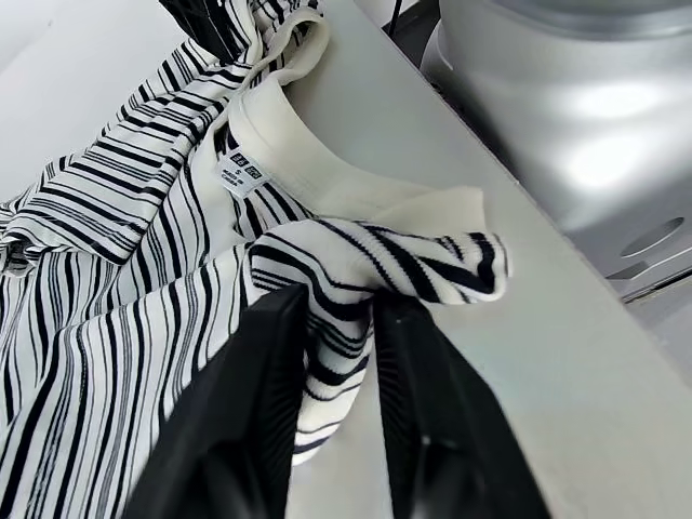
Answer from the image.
<question>What is the Euclidean distance between the point at (74,176) and the point at (194,250), in cm? Roughly is fine.</question>
<answer>about 12 centimetres</answer>
<question>Which is further off, the point at (74,176) or the point at (323,228)?</question>
<answer>the point at (74,176)</answer>
<question>Is the point at (163,387) less than 22 centimetres out from the lens? Write 1 for yes and 0 for no.</question>
<answer>1</answer>
